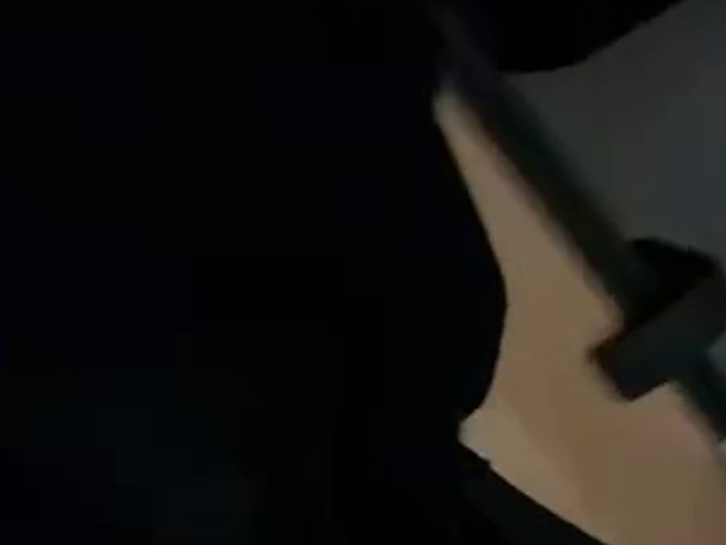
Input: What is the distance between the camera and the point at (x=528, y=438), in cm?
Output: 32.2 centimetres
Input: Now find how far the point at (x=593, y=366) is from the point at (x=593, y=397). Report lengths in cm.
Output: 1.3 centimetres
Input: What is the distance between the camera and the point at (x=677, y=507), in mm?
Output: 339 millimetres
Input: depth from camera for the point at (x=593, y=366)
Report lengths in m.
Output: 0.320 metres
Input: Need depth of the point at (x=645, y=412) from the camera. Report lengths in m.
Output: 0.329 metres
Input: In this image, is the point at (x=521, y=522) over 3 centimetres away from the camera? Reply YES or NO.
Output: YES
